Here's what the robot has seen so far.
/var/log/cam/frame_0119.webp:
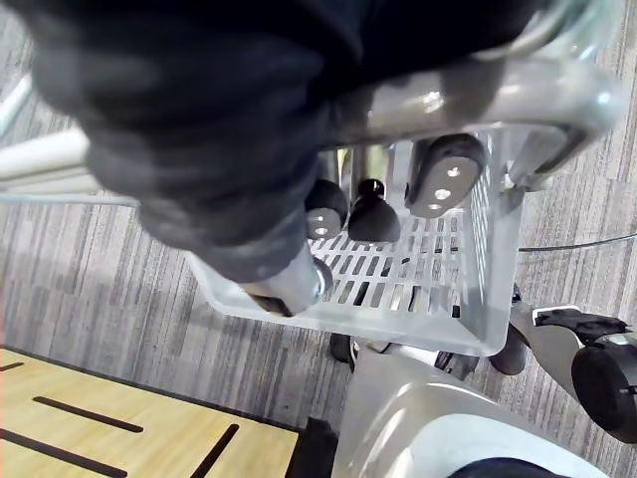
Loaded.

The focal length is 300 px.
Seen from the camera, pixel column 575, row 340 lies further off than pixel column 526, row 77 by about 33.6 cm.
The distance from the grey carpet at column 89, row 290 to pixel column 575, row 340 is 98.7 cm.
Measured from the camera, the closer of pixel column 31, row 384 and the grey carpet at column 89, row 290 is pixel column 31, row 384.
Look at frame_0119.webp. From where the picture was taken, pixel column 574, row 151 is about 6.7 cm away.
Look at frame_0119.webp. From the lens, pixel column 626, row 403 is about 28.0 cm away.
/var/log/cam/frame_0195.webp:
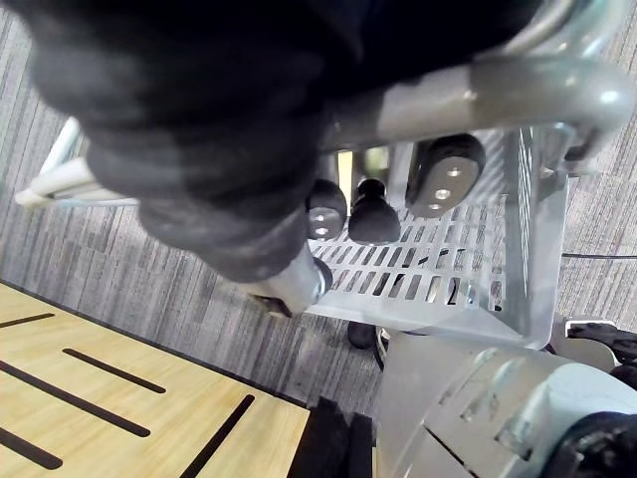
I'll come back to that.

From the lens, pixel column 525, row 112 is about 5.6 cm away.
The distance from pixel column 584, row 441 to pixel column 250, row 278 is 13.8 cm.
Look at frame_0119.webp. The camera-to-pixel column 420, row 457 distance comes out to 14.2 cm.
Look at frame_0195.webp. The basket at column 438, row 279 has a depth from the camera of 22.3 cm.
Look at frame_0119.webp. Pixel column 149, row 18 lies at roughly 3.9 cm from the camera.
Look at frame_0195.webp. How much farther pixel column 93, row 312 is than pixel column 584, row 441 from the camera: 68.9 cm.
